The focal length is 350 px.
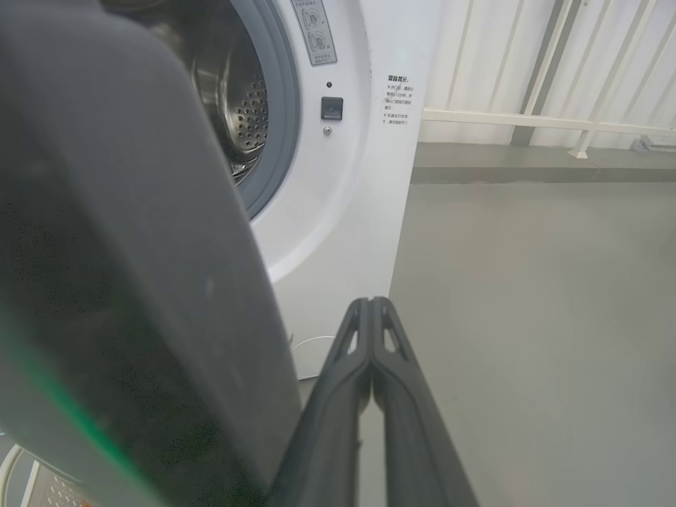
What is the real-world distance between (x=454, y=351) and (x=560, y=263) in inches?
19.61

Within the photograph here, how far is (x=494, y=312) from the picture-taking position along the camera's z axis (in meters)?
0.750

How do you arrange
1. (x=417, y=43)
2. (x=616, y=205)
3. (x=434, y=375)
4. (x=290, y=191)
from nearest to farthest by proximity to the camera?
(x=417, y=43)
(x=290, y=191)
(x=434, y=375)
(x=616, y=205)

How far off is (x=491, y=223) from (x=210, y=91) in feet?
2.818

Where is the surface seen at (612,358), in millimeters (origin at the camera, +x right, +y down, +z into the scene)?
(568, 219, 654)

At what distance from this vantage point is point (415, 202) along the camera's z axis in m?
1.146

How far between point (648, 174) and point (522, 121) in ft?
2.256

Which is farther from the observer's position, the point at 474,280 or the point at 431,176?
the point at 431,176

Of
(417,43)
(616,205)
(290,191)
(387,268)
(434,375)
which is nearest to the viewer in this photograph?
(417,43)

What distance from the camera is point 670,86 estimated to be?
4.213 feet

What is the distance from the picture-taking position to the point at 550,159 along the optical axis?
4.533 ft

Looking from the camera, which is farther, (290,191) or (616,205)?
(616,205)

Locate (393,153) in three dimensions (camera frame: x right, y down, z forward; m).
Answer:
(0.059, -0.105, 0.360)

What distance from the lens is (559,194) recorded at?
4.143 feet

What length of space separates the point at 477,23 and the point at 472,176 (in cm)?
52.1

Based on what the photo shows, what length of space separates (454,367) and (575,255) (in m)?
0.606

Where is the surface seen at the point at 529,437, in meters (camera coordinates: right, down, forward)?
(0.307, 0.299, 0.529)

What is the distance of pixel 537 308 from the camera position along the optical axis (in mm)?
762

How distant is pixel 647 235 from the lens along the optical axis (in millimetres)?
1055

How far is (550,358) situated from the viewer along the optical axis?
65.0 cm

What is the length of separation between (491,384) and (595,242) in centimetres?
72.2

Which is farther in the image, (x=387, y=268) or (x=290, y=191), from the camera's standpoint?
(x=387, y=268)

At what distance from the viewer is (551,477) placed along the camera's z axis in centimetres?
48.1
